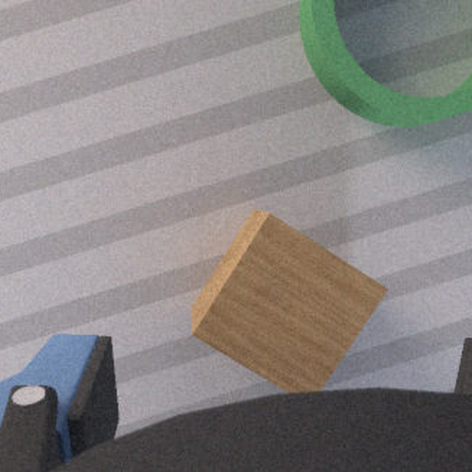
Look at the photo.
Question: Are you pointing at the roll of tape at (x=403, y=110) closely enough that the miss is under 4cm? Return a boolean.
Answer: False

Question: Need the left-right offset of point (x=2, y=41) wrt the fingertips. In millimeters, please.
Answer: 105mm left.

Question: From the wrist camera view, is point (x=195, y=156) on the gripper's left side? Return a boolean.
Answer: True

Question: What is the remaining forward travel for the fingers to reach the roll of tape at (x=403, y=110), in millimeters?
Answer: 145mm.

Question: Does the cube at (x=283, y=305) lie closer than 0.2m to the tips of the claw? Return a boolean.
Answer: True

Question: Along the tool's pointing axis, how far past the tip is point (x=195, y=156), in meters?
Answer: 0.158m.

